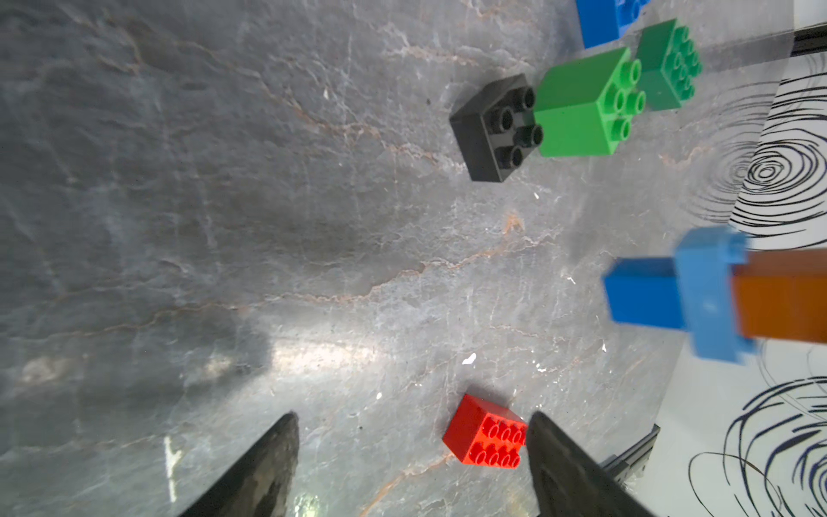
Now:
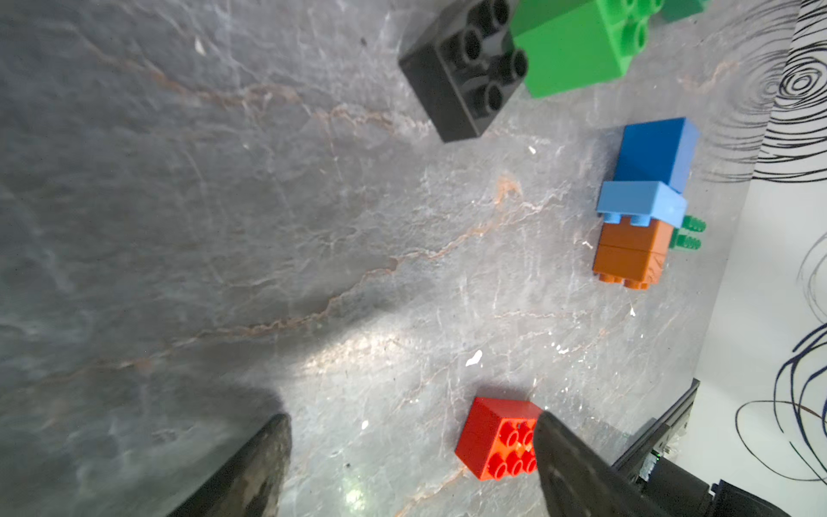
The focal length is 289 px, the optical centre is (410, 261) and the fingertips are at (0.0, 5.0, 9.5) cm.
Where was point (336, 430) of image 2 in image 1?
[357, 394]
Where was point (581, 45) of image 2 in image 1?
[583, 128]
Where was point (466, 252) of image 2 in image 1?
[476, 269]
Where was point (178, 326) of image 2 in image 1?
[271, 286]
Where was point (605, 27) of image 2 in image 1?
[601, 120]
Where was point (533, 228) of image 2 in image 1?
[529, 258]
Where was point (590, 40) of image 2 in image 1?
[589, 127]
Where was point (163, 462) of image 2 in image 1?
[237, 389]
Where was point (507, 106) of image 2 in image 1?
[523, 162]
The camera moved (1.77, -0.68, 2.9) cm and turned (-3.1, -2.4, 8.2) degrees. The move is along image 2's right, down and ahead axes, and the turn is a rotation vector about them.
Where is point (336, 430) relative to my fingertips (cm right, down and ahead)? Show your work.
Match in image 1: (357, 394)
Lens distortion: small
Without the rotation = (357, 394) rotated by (3.1, 2.4, -8.2) degrees = (388, 380)
Disparity in x = 388 - 336 = 52 px
Pixels from centre = 388 - 410 = -22 px
Depth = (focal length * move right - pixels from centre * move ahead) / disparity = (289 * 1.77 - (-22) * 2.9) / 52 = (511.53 - (-63.8)) / 52 = 575.33 / 52 = 11.1 cm
Right of the camera: about -2.8 cm
Down from the camera: about 6.1 cm
From the fingertips = (right, down, depth) - fingertips = (-2.8, 6.1, 11.1) - (0.0, 5.0, 9.5) = (-2.8, 1.1, 1.6) cm
Is that point where the fingertips would close? maybe
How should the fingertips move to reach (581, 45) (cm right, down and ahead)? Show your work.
Match in image 1: (583, 128)
Lens distortion: small
Without the rotation = (583, 128) rotated by (3.1, 2.4, -8.2) degrees = (582, 79)
Disparity in y = 79 - 45 = 34 px
Pixels from centre = 79 - 261 = -182 px
Depth = (focal length * move down - pixels from centre * move ahead) / disparity = (289 * (-0.68) - (-182) * 2.9) / 34 = (-196.52 - (-527.8)) / 34 = 331.28 / 34 = 9.7 cm
Right of the camera: about 5.8 cm
Down from the camera: about -6.8 cm
From the fingertips = (right, down, depth) - fingertips = (5.8, -6.8, 9.7) - (0.0, 5.0, 9.5) = (5.8, -11.8, 0.2) cm
Is that point where the fingertips would close? no
